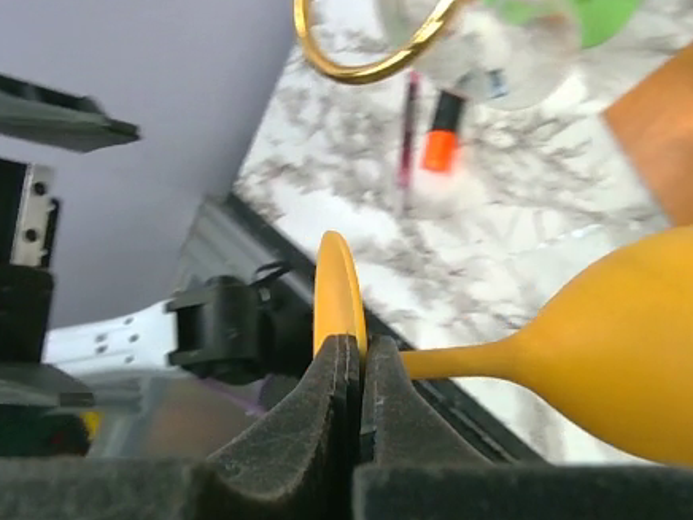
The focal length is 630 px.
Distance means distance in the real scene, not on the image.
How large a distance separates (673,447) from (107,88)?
683mm

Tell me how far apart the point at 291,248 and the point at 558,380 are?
20.93 inches

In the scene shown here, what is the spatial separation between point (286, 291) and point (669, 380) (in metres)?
0.521

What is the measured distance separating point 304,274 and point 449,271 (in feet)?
0.620

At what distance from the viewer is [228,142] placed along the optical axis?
2.670 feet

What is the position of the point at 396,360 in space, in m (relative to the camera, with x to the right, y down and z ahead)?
(0.010, 0.020, 0.121)

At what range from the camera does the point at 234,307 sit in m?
0.536

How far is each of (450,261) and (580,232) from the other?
0.120m

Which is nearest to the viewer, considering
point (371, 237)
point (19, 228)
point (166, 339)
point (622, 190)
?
point (19, 228)

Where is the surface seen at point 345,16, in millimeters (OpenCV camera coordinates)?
(0, -267, 688)

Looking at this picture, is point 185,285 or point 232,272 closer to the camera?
point 232,272

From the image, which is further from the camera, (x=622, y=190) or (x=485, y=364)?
(x=622, y=190)

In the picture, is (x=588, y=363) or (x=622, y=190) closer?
(x=588, y=363)

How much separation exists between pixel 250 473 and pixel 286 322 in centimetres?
52.8

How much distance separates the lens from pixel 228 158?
824mm

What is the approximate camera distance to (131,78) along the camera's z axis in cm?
70.9

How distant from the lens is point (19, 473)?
0.112 feet

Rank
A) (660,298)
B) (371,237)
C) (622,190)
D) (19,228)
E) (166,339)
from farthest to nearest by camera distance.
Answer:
1. (371,237)
2. (166,339)
3. (622,190)
4. (19,228)
5. (660,298)

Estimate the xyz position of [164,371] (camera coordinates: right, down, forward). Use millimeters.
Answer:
(-153, 94, 537)

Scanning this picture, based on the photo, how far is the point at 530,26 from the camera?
259mm

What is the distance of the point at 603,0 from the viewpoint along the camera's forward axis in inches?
18.08

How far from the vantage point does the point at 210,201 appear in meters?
0.826

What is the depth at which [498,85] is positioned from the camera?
284 millimetres
